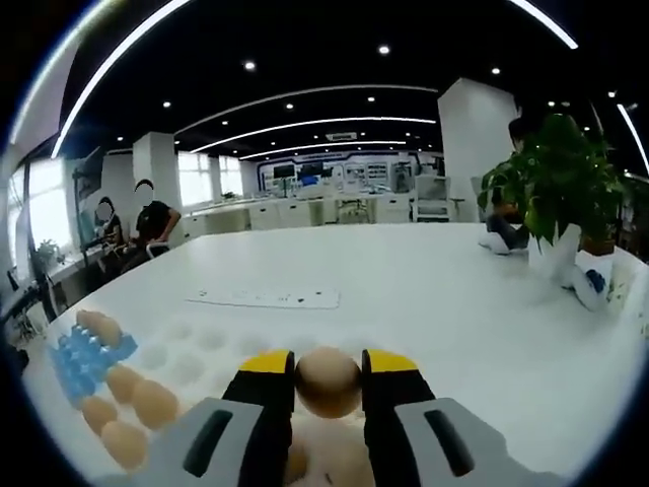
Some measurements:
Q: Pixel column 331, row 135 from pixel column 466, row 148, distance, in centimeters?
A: Approximately 370.2 centimeters.
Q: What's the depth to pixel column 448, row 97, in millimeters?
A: The camera is 2381 millimeters from pixel column 448, row 97.
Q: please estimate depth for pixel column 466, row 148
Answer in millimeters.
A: I'd estimate 2392 millimeters.
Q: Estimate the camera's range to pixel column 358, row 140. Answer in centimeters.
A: About 512.2 centimeters from the camera.
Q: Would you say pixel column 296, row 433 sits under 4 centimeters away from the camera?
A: no
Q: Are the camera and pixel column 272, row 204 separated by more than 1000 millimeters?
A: yes
